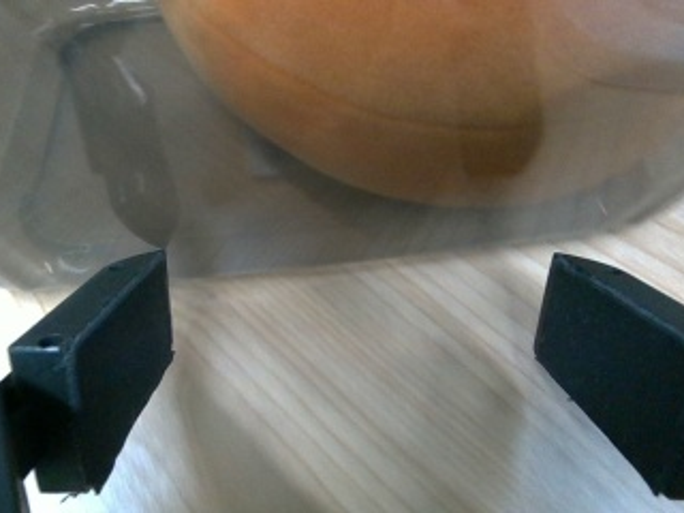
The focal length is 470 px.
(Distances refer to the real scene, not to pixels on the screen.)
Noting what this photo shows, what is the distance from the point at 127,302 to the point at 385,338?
0.203 ft

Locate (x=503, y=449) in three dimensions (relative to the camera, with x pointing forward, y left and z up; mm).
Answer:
(100, -34, -41)

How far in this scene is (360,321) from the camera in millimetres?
113

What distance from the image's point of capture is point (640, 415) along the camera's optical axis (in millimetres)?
71

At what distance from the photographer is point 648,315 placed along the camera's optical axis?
0.231 feet

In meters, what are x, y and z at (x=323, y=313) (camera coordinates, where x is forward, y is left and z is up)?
(0.114, 0.005, -0.014)

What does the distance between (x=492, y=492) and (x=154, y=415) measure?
0.237 feet

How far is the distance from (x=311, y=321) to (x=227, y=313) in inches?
0.80

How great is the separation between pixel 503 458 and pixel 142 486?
75 millimetres

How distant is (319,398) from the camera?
103 millimetres

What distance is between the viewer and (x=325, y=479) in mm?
94

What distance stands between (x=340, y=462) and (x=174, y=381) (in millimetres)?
41

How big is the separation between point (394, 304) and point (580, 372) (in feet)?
0.146

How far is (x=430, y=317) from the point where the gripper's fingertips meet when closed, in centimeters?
2.3

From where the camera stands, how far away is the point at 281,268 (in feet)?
0.391

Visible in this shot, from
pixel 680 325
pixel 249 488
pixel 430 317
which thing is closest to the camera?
pixel 680 325

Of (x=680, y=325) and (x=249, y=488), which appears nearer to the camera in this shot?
(x=680, y=325)

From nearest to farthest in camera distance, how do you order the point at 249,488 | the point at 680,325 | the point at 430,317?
the point at 680,325 < the point at 249,488 < the point at 430,317

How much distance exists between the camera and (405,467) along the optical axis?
97 millimetres

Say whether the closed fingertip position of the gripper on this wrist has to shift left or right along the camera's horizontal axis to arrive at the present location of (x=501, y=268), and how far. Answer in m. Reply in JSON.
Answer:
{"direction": "right", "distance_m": 0.041}

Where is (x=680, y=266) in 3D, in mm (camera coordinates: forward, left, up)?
(128, -89, -3)

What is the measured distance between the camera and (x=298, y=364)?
0.350 feet

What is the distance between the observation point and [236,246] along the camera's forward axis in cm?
12.1

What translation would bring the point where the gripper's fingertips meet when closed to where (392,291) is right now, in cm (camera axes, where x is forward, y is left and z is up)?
(0.5, -1.2, -0.2)

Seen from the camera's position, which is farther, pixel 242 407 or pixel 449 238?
pixel 449 238

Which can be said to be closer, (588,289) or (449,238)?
(588,289)
